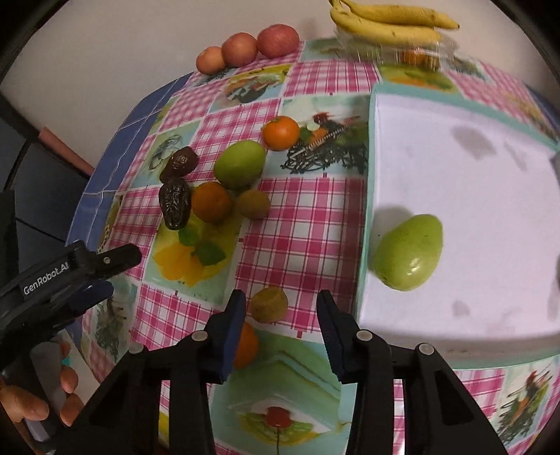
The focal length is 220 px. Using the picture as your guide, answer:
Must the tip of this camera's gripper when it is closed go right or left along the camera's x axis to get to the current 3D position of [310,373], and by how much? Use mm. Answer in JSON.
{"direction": "right", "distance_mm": 21}

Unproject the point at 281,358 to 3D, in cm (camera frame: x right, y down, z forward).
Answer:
(0.2, 8.4, 13.7)

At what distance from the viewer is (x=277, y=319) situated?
139 millimetres

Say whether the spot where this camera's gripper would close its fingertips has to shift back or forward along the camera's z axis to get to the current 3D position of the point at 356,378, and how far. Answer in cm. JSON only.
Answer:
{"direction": "back", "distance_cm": 6.5}

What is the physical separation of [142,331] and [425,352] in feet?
0.799

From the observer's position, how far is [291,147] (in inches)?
7.77

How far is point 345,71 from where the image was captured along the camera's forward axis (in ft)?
0.692

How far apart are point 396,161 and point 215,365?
0.185m

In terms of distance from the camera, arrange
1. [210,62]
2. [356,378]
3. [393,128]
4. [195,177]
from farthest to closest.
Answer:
1. [210,62]
2. [195,177]
3. [393,128]
4. [356,378]

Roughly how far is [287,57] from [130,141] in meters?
0.378

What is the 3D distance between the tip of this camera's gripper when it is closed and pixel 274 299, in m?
0.008

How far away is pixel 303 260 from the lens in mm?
157

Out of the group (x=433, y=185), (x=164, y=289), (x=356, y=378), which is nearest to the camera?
(x=356, y=378)

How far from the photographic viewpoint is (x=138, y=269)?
21.3 centimetres

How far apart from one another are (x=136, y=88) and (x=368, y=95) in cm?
70.6

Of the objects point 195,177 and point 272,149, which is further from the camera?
point 195,177

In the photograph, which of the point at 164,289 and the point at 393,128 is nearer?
the point at 393,128

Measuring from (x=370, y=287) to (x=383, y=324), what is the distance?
27mm

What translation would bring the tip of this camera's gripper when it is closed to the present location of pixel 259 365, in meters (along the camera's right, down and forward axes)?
(-0.016, 0.056, 0.011)

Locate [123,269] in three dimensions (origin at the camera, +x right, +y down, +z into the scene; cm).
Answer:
(-12.1, 2.3, 13.5)

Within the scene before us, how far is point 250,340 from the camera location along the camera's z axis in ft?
0.423

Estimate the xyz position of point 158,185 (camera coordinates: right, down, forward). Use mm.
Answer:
(-161, -73, 249)

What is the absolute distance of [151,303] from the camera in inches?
7.53

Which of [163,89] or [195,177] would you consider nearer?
[195,177]

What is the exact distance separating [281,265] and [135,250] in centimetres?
12.3

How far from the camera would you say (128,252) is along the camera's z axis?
14.3cm

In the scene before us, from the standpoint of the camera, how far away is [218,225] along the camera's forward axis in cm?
19.3
